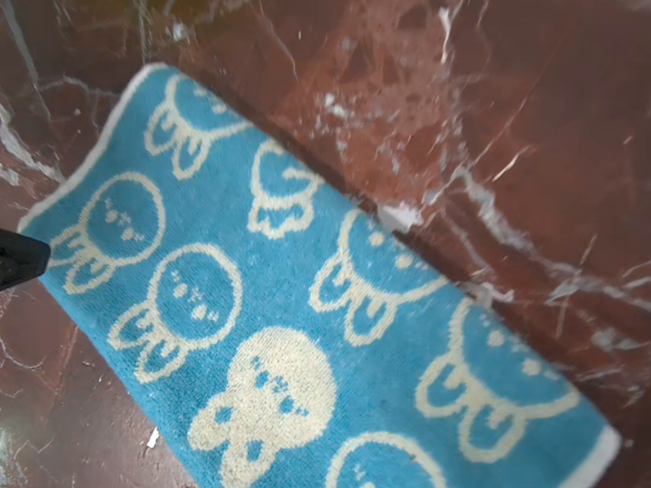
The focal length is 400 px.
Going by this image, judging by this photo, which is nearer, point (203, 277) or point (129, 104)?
point (203, 277)

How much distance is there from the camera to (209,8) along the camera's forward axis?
0.26 m

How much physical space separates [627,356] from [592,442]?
0.04 m

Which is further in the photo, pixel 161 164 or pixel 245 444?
pixel 161 164

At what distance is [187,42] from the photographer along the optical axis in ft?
0.83

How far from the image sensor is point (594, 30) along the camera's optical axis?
0.656 feet

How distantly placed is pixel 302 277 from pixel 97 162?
13.3 cm

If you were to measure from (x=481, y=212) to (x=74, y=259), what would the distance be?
202 millimetres

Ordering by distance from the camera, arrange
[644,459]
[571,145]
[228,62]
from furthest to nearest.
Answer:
[228,62] → [571,145] → [644,459]

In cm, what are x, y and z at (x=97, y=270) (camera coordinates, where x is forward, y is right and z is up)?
(20.5, -11.7, -1.4)

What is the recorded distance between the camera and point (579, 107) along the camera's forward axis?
0.19m

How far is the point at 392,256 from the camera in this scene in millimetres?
175

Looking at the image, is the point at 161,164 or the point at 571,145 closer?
the point at 571,145

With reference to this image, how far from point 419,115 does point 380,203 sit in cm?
4.5

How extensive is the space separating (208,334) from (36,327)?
118mm

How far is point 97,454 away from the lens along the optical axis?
0.653 feet

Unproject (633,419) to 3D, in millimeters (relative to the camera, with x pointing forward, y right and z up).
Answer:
(156, 119, -64)

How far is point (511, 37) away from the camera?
0.21 m

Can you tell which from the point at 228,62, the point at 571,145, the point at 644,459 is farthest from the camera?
the point at 228,62

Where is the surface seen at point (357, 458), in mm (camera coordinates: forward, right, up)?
(160, 13, -83)

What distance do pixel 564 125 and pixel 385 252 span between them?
9.8 cm

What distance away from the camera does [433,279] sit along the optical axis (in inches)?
6.64

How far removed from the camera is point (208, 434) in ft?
0.55
